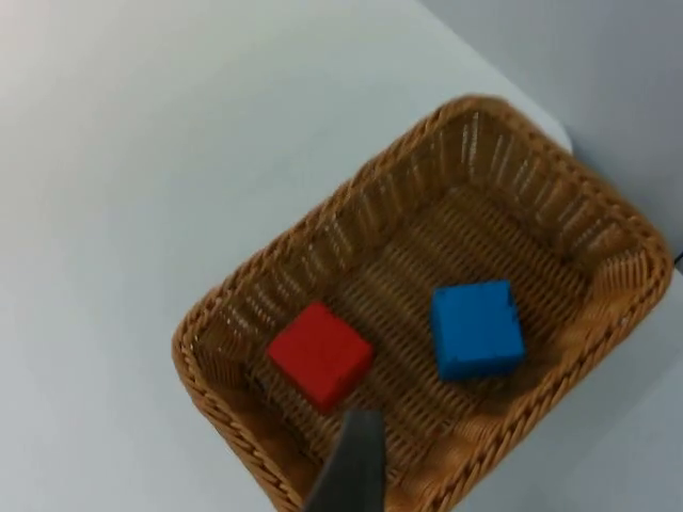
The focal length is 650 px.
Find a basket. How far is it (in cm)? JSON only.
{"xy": [598, 268], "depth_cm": 46.4}
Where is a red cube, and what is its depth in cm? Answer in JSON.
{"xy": [318, 355], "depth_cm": 40.8}
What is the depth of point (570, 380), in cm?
39.3
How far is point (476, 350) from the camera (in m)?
0.40
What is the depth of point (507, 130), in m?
0.46
